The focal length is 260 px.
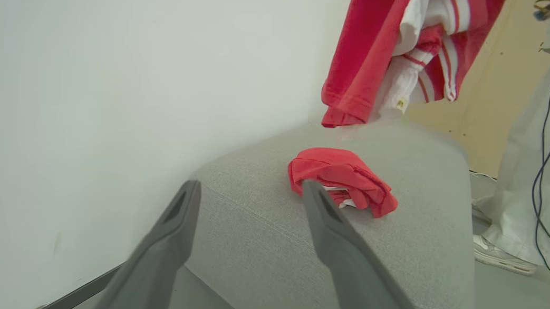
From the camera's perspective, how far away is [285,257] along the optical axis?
1.318 ft

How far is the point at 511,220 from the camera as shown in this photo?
85.4cm

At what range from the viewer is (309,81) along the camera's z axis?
3.448ft

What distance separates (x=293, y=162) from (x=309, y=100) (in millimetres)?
746

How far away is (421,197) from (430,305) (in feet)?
0.766

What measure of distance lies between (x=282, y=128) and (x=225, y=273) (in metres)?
0.644

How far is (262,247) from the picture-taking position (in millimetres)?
420

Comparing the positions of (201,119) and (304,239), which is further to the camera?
(201,119)

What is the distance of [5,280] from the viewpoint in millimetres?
392

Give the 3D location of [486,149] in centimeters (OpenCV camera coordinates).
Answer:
(128.2, -3.1, 159.7)

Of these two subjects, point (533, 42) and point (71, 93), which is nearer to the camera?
point (71, 93)

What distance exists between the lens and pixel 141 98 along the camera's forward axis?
0.488m

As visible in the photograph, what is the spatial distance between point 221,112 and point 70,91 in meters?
0.358

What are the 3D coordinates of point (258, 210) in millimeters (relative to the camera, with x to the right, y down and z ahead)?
(-29, 98, 442)

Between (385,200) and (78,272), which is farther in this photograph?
(78,272)

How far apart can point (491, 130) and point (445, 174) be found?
1.253 metres

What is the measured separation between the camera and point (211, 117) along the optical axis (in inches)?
26.41

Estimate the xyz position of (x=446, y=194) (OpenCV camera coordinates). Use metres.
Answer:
(0.366, 0.086, 0.565)

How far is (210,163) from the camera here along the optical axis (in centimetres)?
55.9

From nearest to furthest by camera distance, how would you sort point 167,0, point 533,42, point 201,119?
point 167,0 < point 201,119 < point 533,42

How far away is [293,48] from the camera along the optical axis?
2.829ft

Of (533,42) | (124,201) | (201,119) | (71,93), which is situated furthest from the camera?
(533,42)

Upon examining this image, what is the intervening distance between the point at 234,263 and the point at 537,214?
95.4 centimetres
